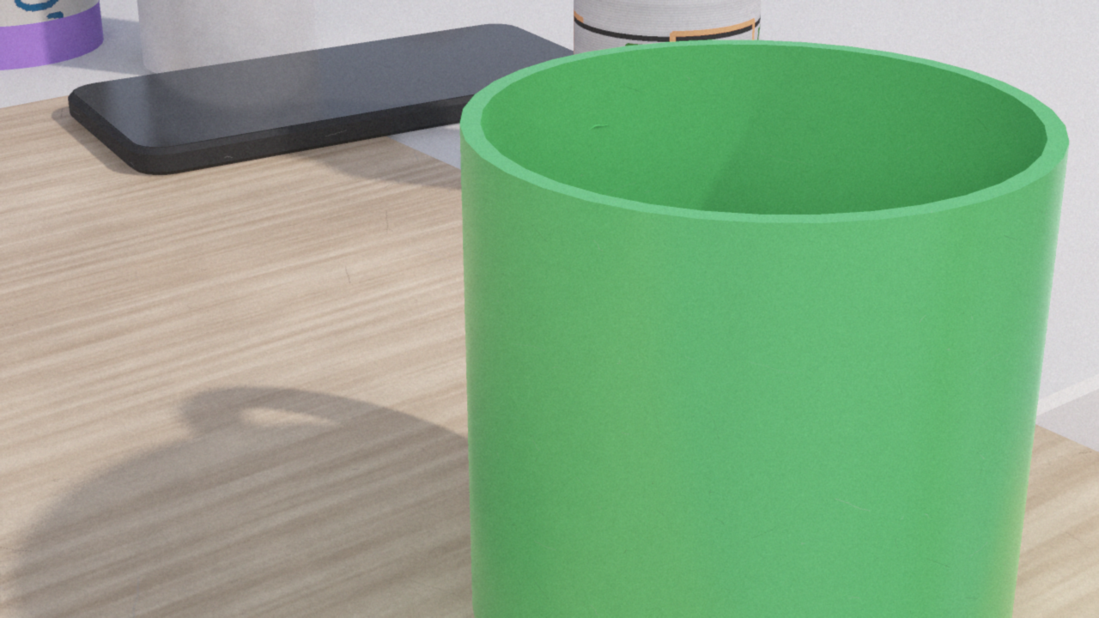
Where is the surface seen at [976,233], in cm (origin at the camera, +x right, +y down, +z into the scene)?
(5.5, -1.0, 22.5)

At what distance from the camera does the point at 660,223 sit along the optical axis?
22.1 centimetres

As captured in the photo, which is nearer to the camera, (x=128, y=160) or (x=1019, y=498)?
(x=1019, y=498)

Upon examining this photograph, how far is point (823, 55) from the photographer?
0.962 ft

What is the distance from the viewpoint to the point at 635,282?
22.5 cm

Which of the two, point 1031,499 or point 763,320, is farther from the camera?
point 1031,499

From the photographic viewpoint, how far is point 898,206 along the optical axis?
0.969 feet

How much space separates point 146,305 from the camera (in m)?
0.405

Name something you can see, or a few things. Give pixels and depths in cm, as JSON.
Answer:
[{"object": "phone", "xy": [301, 98], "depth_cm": 52.9}]

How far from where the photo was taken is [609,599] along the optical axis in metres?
0.247

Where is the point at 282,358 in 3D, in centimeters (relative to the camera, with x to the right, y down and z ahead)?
(-5.8, 1.1, 37.8)

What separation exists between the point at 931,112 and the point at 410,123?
26.0 cm

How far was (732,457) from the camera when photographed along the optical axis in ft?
0.757

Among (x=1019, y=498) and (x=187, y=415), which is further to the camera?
(x=187, y=415)

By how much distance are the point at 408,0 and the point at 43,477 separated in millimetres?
384

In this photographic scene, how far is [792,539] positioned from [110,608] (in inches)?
4.73

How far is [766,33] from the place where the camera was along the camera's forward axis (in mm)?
630

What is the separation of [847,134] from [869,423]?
0.266ft
